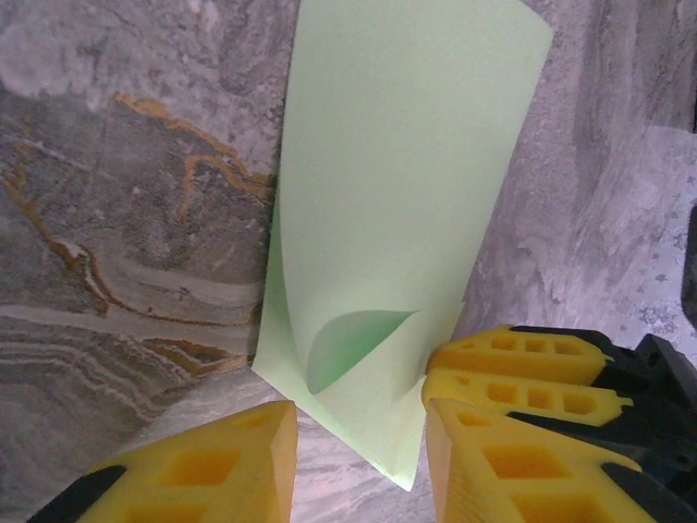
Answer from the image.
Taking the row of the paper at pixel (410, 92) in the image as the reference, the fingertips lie below it.
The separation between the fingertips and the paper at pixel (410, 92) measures 8 centimetres.
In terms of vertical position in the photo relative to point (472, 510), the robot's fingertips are further up.
